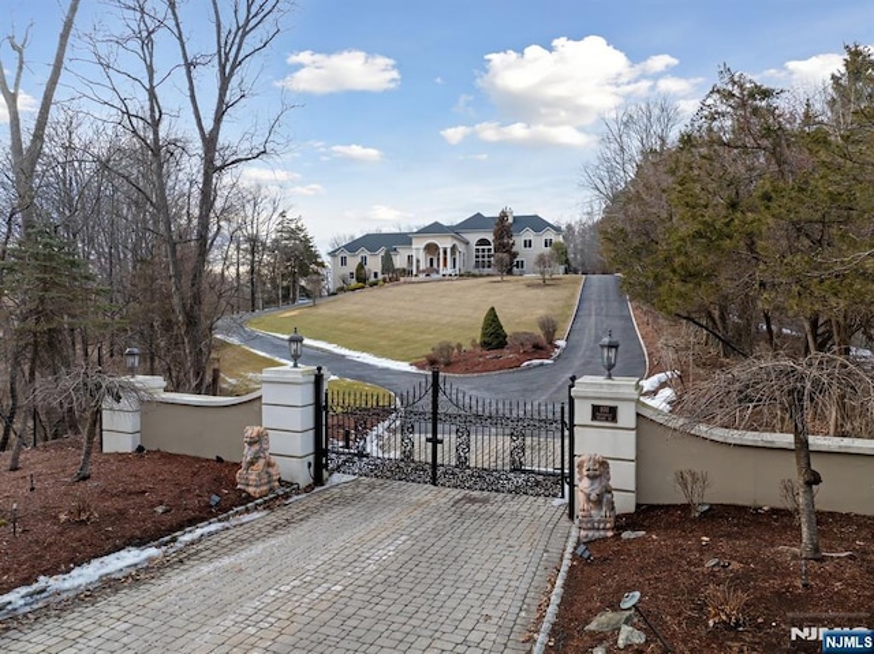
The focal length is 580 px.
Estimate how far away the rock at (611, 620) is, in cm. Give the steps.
Opposite edges: (586, 625), (631, 619)
Real size ≈ 34.7 cm
Size in pixels = √((631 − 586)² + (625 − 619)²) = 45 px
Distance from the camera = focal length × real size ÷ size in pixels = 580 × 34.7 ÷ 45 = 447.2 cm
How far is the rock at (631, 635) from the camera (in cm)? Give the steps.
Opposite edges: (617, 637), (646, 637)
Real size ≈ 20.1 cm
Size in pixels = 646 − 617 = 29 px
Distance from the camera = focal length × real size ÷ size in pixels = 580 × 20.1 ÷ 29 = 402.0 cm
